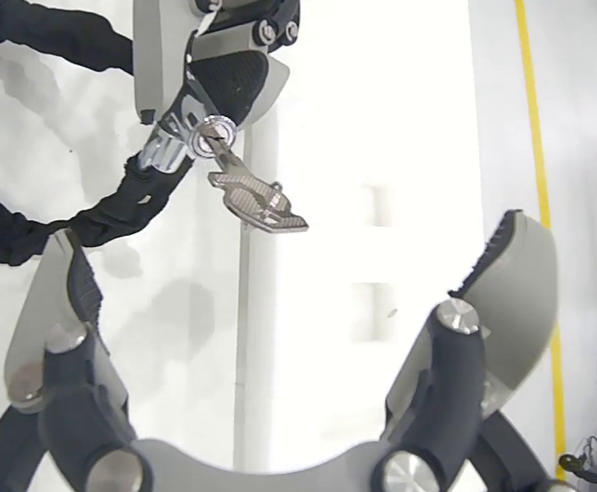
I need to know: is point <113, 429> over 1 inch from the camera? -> Yes.
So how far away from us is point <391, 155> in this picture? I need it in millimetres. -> 348 millimetres.
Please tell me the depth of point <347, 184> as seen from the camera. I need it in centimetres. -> 31.5 centimetres.
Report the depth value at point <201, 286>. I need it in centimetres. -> 28.2 centimetres.
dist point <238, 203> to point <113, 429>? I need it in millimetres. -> 68 millimetres.
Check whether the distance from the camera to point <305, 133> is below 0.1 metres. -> No.
